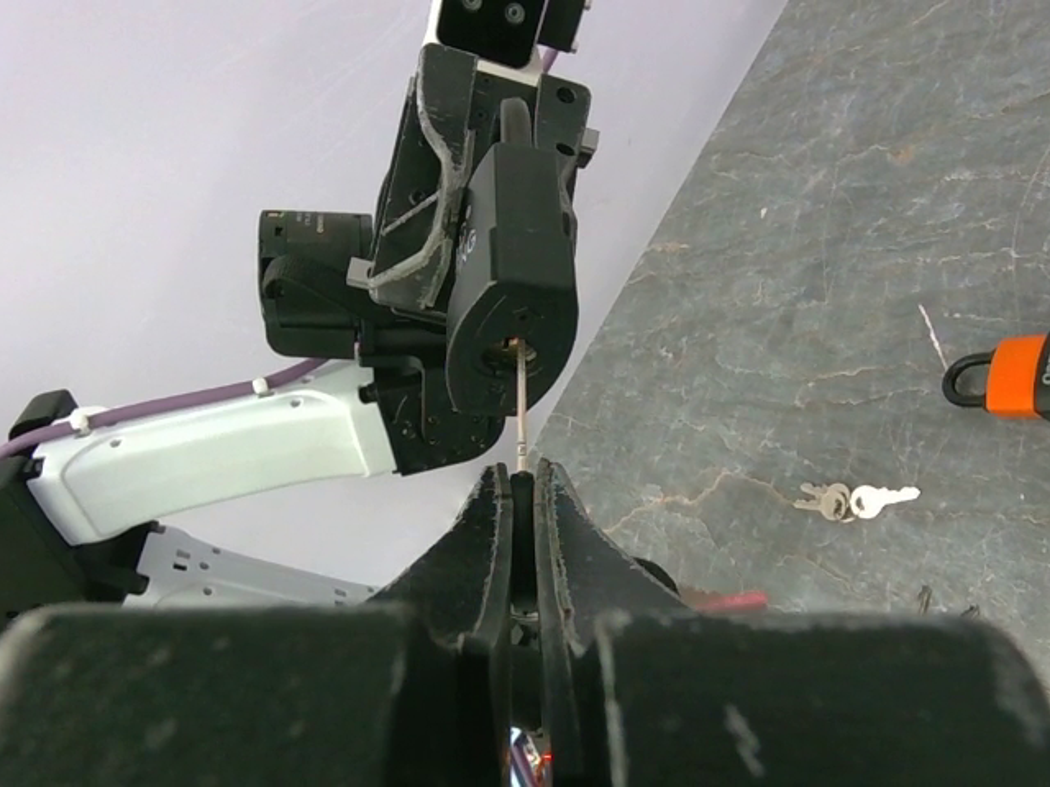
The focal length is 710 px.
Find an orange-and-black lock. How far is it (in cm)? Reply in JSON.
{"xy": [1042, 368], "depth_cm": 35.2}
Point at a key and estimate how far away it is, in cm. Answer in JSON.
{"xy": [868, 499], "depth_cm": 42.8}
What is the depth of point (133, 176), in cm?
62.5
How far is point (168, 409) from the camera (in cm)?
38.2
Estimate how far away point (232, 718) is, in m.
0.031
